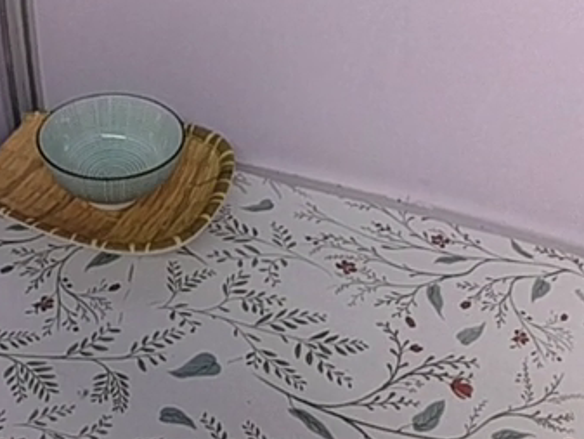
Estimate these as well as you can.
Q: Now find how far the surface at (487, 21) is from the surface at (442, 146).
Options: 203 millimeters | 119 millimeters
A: 119 millimeters
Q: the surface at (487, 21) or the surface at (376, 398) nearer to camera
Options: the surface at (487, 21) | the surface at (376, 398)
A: the surface at (376, 398)
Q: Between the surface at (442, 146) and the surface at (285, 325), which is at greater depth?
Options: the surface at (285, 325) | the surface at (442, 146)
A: the surface at (442, 146)
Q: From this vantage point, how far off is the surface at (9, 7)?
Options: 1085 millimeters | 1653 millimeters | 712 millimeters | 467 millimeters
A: 467 millimeters
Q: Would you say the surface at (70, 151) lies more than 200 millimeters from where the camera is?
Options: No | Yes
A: Yes
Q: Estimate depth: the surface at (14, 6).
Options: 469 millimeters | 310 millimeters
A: 469 millimeters
